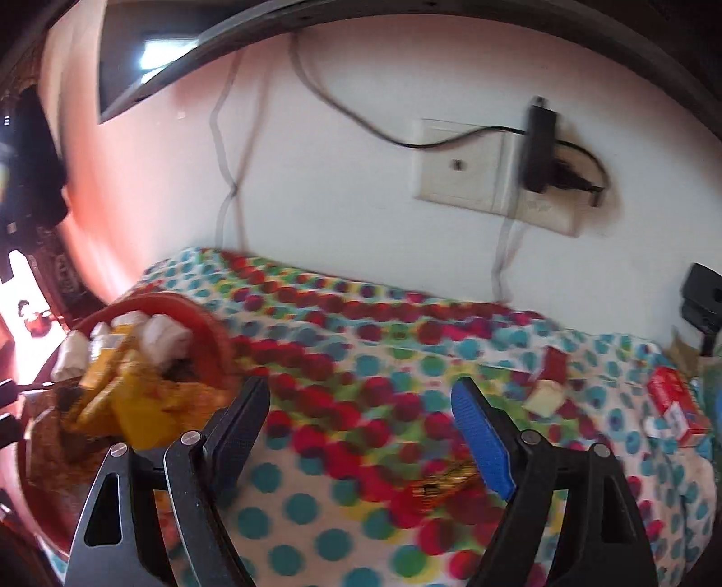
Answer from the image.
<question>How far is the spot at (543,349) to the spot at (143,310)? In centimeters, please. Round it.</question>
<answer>54cm</answer>
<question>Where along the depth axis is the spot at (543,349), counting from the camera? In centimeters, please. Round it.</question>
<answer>28cm</answer>
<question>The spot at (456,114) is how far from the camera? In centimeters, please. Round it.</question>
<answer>20cm</answer>
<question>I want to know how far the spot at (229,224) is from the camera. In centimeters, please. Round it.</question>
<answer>39cm</answer>
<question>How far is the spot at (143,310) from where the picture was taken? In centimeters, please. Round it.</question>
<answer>31cm</answer>
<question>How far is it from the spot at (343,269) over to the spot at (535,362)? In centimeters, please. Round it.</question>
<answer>27cm</answer>
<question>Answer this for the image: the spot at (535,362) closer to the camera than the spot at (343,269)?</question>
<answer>yes</answer>
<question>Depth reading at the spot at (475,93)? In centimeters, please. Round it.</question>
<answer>18cm</answer>
